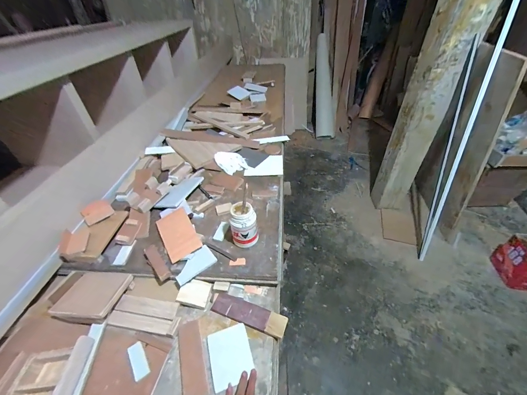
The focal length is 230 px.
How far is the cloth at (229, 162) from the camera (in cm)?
104.3
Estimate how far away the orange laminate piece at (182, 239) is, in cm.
75.1
